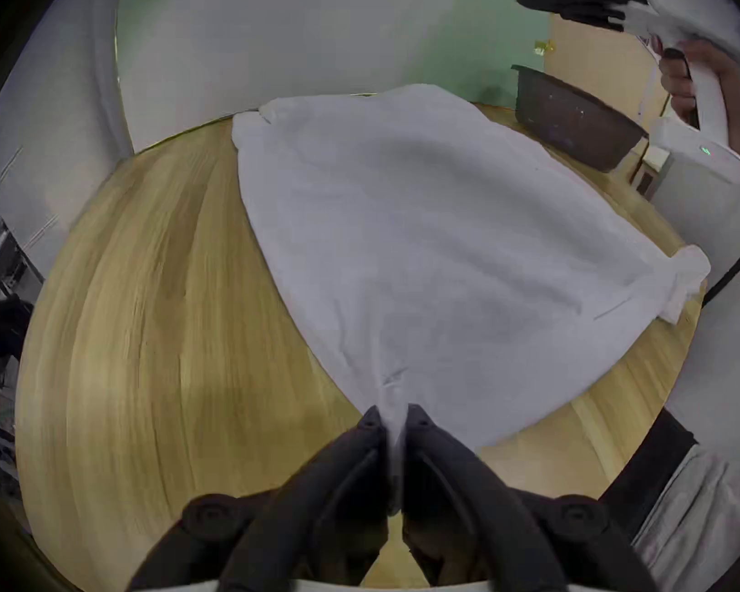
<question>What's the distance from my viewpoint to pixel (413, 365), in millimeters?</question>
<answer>I'd estimate 133 millimeters.</answer>
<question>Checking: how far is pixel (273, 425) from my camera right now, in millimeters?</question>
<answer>About 109 millimeters.</answer>
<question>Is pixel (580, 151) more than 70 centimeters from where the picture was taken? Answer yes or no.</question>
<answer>No.</answer>
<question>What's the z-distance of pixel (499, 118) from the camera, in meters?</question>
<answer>I'd say 0.498 meters.</answer>
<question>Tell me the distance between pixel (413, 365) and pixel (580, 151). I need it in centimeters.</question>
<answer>It's about 59.8 centimeters.</answer>
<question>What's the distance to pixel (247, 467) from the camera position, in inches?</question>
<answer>The camera is 3.7 inches from pixel (247, 467).</answer>
